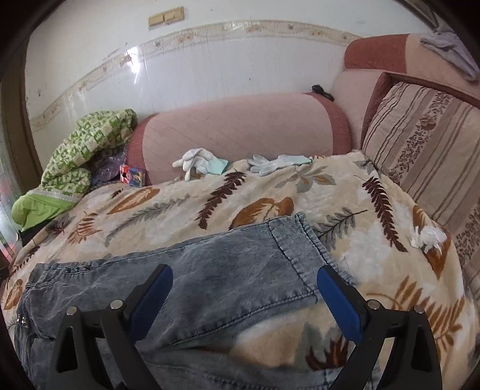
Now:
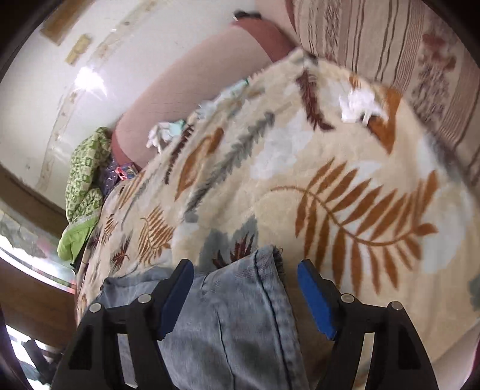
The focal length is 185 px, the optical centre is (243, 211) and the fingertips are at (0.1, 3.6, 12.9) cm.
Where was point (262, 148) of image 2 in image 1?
[349, 246]
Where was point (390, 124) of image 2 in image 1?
[442, 258]
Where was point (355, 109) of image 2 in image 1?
[421, 238]
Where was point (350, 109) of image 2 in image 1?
[417, 236]
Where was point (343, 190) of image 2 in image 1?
[415, 302]
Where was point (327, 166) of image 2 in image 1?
[405, 282]
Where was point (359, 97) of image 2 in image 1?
[431, 232]
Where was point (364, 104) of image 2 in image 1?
[433, 239]
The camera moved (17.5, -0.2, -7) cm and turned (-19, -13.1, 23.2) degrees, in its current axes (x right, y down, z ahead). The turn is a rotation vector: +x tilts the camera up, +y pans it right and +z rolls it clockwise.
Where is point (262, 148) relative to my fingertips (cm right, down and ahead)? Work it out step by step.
Match in image 1: (349, 246)
Lens distortion: too large to triangulate
Depth by eye: about 26.5 cm
Right of the camera: about 2.9 cm
Down from the camera: about -9.6 cm
From the fingertips = (right, down, depth) - fingertips = (2.9, -9.6, 26.5) - (0.1, 3.6, 12.9) = (2.8, -13.2, 13.6) cm
Between the fingers? no
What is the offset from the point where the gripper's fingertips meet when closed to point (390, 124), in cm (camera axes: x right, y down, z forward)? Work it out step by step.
Match in image 1: (442, 258)
Lens distortion: too large to triangulate
Depth by eye: about 14.2 cm
Right of the camera: about 16.8 cm
Down from the camera: about -9.9 cm
From the fingertips = (right, down, depth) - fingertips = (16.8, -9.9, 14.2) - (0.1, 3.6, 12.9) = (16.7, -13.5, 1.3) cm
Between the fingers? no
